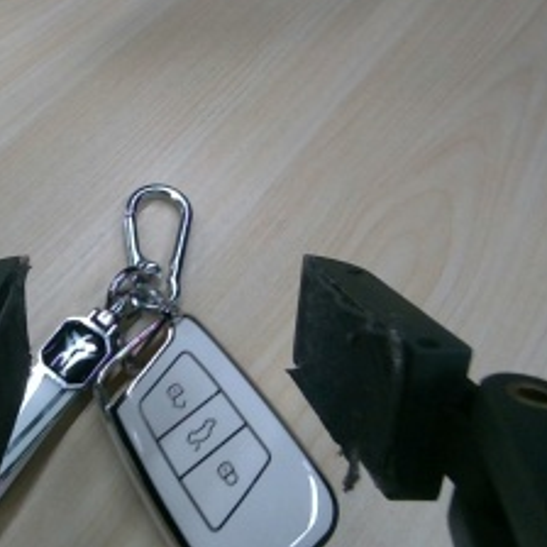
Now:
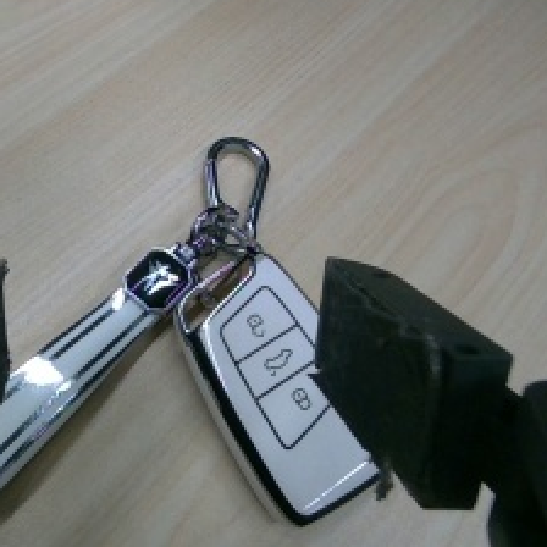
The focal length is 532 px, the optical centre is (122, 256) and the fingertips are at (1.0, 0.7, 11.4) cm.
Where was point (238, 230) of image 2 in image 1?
[156, 293]
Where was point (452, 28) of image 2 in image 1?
[377, 43]
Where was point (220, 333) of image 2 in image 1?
[140, 407]
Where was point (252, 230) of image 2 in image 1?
[176, 285]
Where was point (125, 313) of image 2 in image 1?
[42, 393]
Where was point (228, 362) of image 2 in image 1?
[149, 440]
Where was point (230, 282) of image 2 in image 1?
[153, 345]
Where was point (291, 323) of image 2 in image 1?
[214, 390]
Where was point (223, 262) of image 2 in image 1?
[147, 323]
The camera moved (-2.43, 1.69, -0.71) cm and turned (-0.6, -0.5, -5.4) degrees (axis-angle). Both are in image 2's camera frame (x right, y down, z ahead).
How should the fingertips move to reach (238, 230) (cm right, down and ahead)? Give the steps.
Same point in image 1: (156, 293)
Lens distortion: small
Without the rotation = (156, 293) rotated by (0.6, 0.5, 5.4) degrees = (157, 291)
Disparity in x = 157 - 238 = -81 px
Pixels from centre = 157 - 122 = 35 px
Depth = (focal length · move right - pixels from centre · move ahead) / disparity = (532 · (-2.43) - 35 · (-0.71)) / (-81) = (-1292.76 - (-24.85)) / (-81) = -1267.91 / (-81) = 15.7 cm
Right of the camera = (x - centre x) · depth / focal length = (238 - 122) · 15.7 / 532 = 3.4 cm
Down from the camera = (y - centre y) · depth / focal length = (230 - 256) · 15.7 / 532 = -0.8 cm
From the fingertips = (right, down, depth) - fingertips = (3.4, -0.8, 15.7) - (1.0, 0.7, 11.4) = (2.4, -1.5, 4.3) cm
Would the fingertips close on that exact spot? no
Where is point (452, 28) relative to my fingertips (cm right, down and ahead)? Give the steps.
Same point in image 1: (377, 43)
Lens distortion: small
Without the rotation = (377, 43) rotated by (0.6, 0.5, 5.4) degrees = (403, 61)
Disparity in x = 403 - 452 = -49 px
Pixels from centre = 403 - 122 = 281 px
Depth = (focal length · move right - pixels from centre · move ahead) / disparity = (532 · (-2.43) - 281 · (-0.71)) / (-49) = (-1292.76 - (-199.51)) / (-49) = -1093.25 / (-49) = 22.3 cm
Right of the camera ≈ 14.1 cm
Down from the camera ≈ -9.7 cm
From the fingertips = (right, down, depth) - fingertips = (14.1, -9.7, 22.3) - (1.0, 0.7, 11.4) = (13.1, -10.4, 10.9) cm
Would the fingertips close on that exact spot? no
